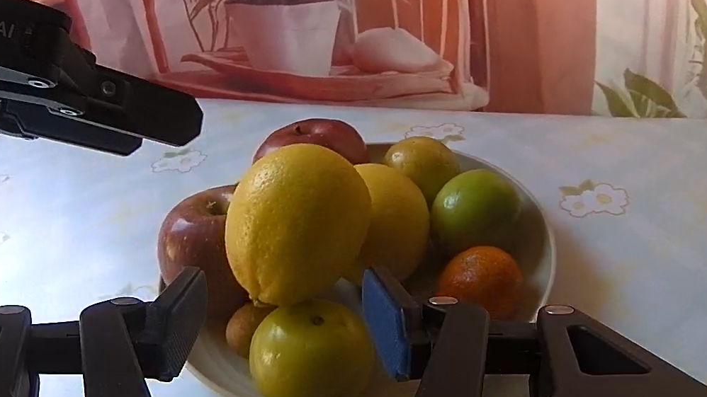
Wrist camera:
The big lemon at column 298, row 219 wider than 4.2 cm?
Answer: Yes
If the robot picked up the big lemon and carried it over to the beige bowl at column 215, row 365, would it move up or down in the image?
Answer: Down
